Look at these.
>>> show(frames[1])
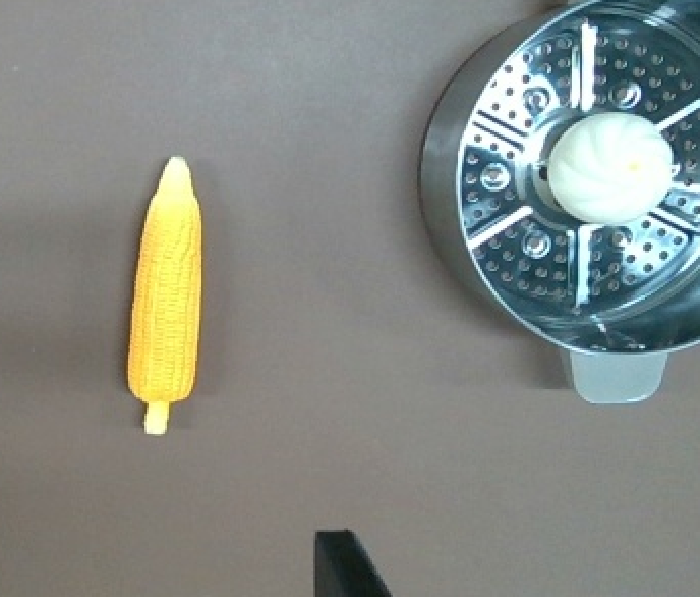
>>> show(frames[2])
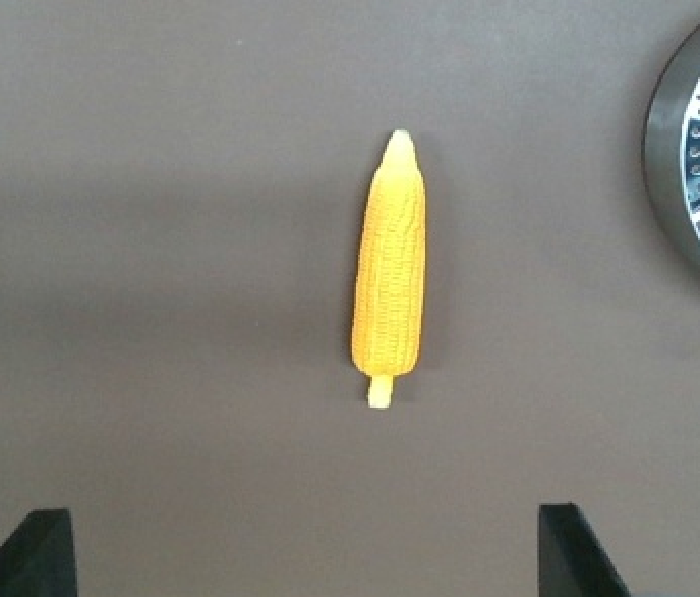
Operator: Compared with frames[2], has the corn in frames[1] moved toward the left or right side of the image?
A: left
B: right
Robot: A
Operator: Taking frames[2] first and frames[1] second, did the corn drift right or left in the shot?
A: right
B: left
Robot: B
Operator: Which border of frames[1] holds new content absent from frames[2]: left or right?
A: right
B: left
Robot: A
